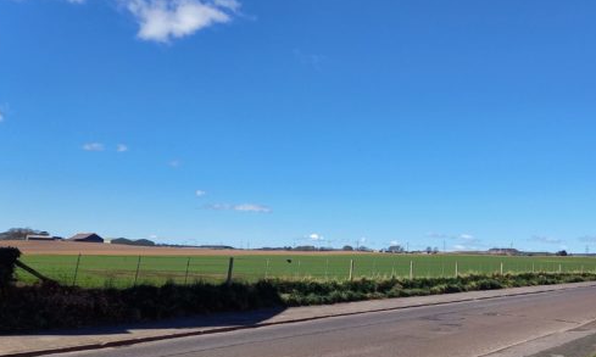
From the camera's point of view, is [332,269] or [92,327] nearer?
[92,327]

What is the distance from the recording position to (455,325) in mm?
18525

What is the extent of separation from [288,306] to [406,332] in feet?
21.5

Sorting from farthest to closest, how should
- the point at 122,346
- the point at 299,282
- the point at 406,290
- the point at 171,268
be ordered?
the point at 171,268 > the point at 406,290 > the point at 299,282 > the point at 122,346

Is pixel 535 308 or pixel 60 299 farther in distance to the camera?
pixel 535 308

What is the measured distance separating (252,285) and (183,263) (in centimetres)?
5150

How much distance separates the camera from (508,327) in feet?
60.7

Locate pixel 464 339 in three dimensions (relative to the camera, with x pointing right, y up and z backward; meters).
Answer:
(3.99, -3.84, -15.56)

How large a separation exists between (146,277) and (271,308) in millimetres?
22036

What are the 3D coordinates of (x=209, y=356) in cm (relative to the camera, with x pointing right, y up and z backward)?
(-163, -327, -1211)

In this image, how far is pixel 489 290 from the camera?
119 feet

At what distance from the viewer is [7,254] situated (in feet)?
53.5

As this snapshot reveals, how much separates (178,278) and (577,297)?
2378cm

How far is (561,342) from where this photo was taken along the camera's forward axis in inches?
586

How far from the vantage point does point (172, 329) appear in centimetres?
1581

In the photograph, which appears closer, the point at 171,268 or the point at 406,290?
the point at 406,290

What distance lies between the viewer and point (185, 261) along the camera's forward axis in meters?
79.9

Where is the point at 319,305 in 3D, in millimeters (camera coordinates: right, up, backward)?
(785, -4518, -23396)

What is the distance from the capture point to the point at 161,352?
12.5m

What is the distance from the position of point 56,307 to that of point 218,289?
244 inches

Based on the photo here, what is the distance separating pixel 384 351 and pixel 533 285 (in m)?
33.7

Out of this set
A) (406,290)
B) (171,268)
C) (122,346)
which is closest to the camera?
(122,346)

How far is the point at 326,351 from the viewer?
13.0 m
